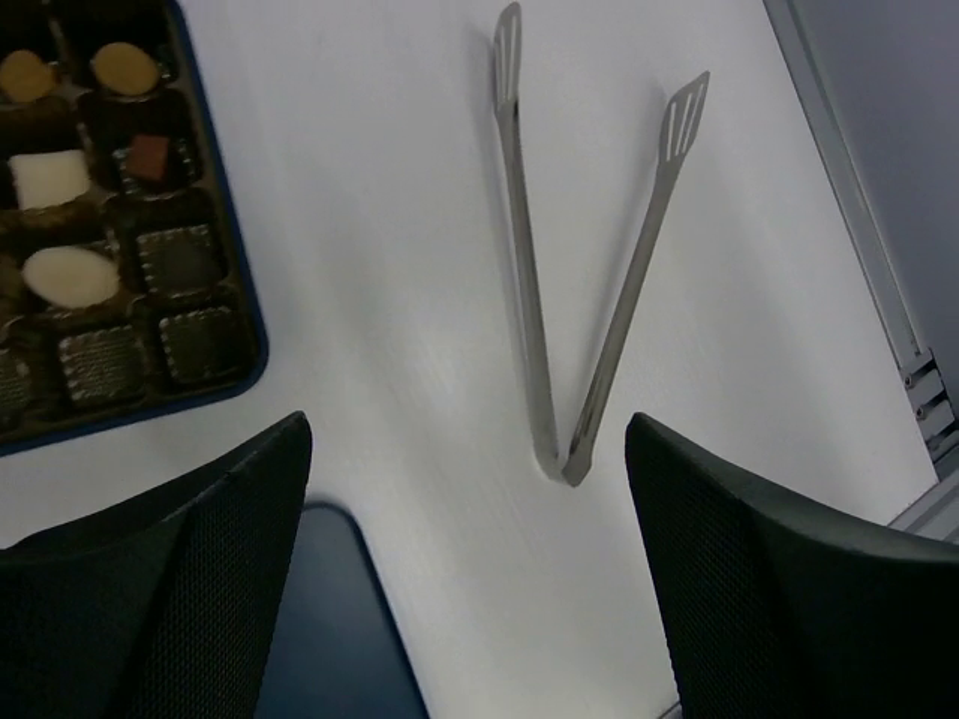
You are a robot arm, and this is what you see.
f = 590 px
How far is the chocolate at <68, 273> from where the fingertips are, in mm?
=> 211
